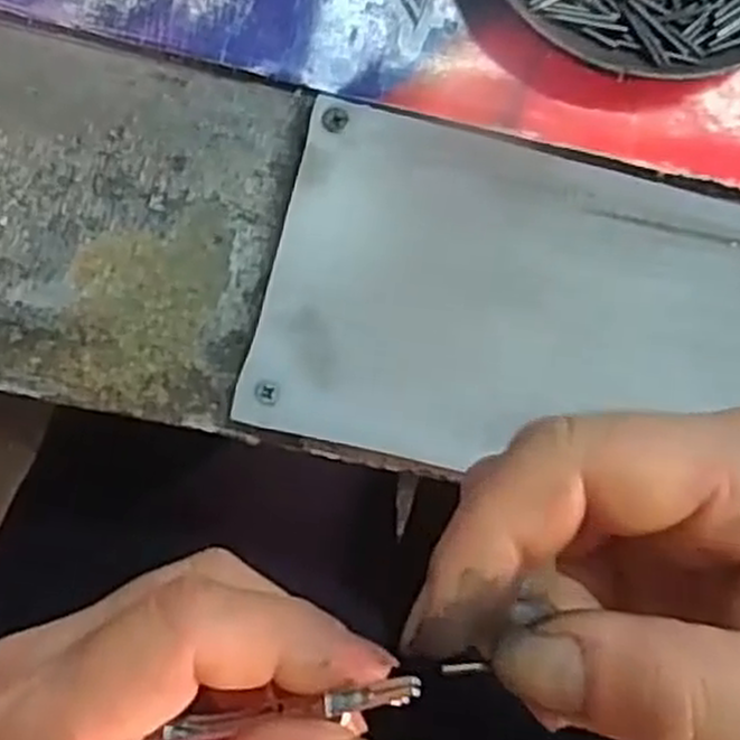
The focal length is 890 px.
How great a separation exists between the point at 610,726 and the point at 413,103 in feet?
0.537

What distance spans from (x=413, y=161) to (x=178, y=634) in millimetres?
139

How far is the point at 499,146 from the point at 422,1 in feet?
0.161

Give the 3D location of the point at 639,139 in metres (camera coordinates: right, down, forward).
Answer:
(0.079, -0.068, 0.261)

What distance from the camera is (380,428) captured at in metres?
0.247

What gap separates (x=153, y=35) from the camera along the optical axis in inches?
9.41

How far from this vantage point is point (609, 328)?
0.251m

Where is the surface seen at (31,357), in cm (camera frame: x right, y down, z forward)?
(-9.4, -0.4, 24.4)

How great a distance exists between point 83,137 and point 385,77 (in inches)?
3.47

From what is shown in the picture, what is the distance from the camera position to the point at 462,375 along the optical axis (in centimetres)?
24.5

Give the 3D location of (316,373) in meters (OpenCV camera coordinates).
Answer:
(-0.015, 0.000, 0.246)

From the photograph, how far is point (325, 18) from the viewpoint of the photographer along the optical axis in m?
0.247

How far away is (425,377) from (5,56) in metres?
0.148

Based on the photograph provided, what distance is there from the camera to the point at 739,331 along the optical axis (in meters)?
0.260

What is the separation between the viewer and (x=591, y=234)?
0.253m

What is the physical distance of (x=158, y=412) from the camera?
25.0 cm

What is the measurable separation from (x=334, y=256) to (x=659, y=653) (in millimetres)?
128

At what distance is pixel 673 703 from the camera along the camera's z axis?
0.157 metres
